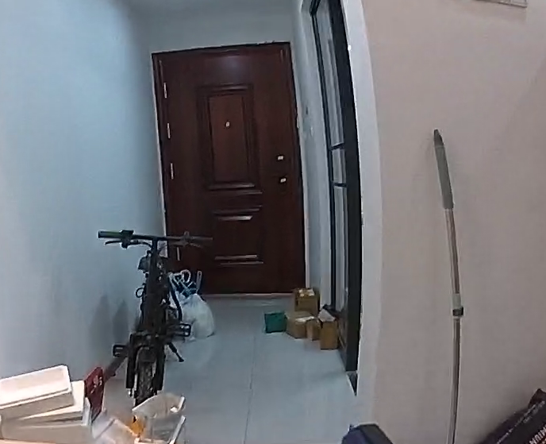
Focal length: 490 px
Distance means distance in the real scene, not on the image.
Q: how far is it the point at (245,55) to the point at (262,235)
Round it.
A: ~160 cm
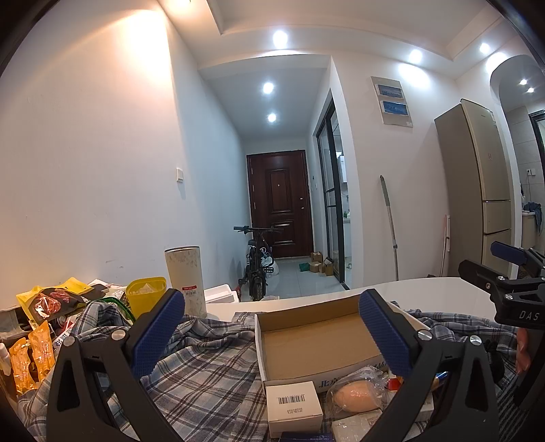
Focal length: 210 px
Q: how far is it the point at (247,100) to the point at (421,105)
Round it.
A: ~210 cm
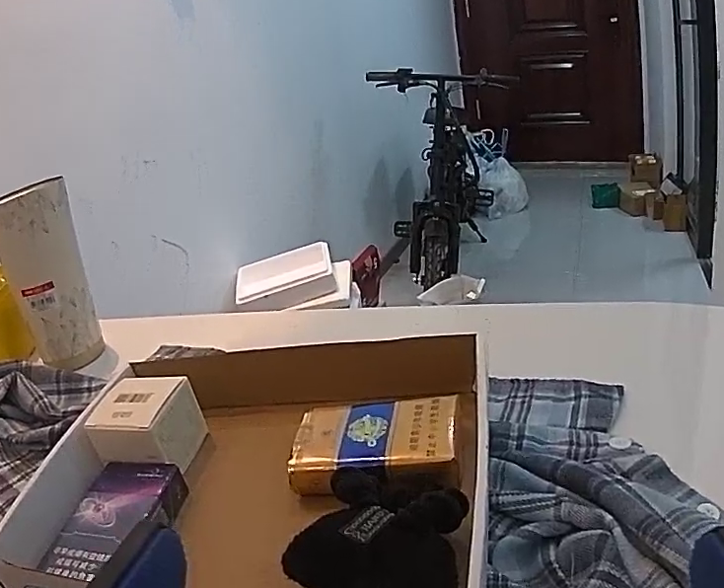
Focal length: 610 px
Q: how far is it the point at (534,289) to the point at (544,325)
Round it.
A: ~191 cm
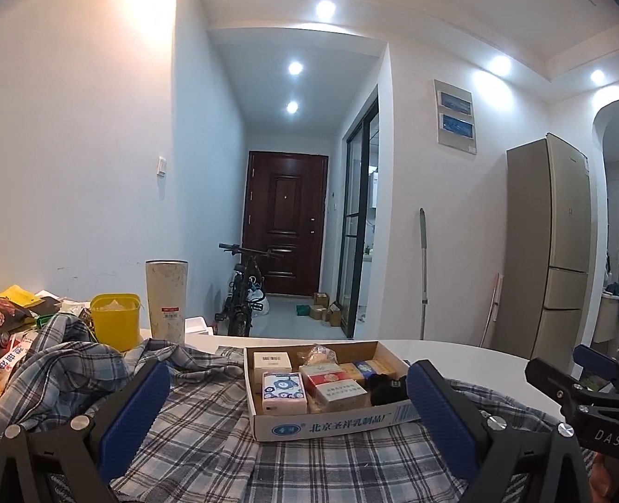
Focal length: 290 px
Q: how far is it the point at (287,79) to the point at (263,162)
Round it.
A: ~191 cm
